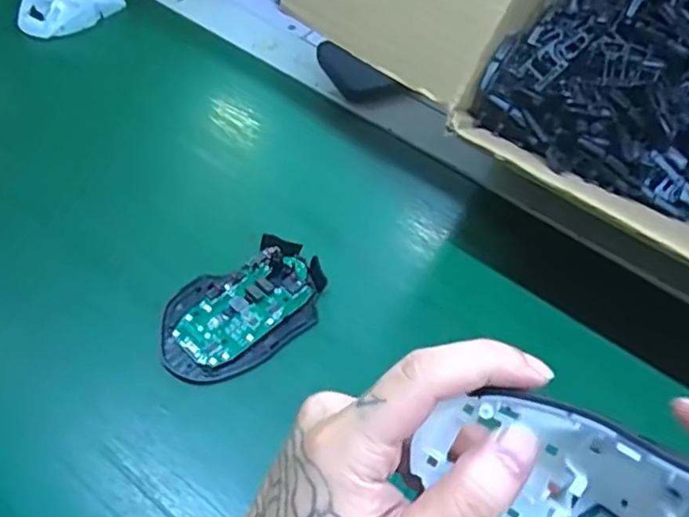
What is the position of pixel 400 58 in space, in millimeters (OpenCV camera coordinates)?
(35, -126, 396)

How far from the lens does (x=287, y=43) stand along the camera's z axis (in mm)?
598

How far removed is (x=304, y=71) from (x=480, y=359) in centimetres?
43.5

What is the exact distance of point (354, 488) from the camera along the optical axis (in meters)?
0.203

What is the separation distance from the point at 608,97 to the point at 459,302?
0.593 feet

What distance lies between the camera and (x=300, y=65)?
0.582 m

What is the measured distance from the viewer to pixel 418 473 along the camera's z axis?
0.224 metres

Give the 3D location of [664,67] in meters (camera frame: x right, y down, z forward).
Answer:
(0.197, -0.118, 0.395)

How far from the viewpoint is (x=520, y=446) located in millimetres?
206

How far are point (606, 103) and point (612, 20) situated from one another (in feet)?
0.180

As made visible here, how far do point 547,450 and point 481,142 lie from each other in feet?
0.635

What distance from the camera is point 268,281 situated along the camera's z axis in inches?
16.37

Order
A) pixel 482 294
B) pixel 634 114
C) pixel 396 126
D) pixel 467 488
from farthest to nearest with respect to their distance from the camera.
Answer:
pixel 396 126, pixel 482 294, pixel 634 114, pixel 467 488

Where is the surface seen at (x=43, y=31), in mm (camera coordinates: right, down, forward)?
(-279, -210, 571)

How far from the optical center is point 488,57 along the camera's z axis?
0.364m

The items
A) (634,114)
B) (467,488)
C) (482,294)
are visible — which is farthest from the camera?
(482,294)

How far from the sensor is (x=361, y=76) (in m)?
0.549

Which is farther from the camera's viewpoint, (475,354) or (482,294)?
(482,294)

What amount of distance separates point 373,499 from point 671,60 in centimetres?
34.2

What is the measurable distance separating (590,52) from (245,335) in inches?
10.60

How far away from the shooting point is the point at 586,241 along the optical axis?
0.481 meters

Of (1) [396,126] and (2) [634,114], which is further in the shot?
(1) [396,126]

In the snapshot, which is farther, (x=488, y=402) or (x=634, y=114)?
(x=634, y=114)
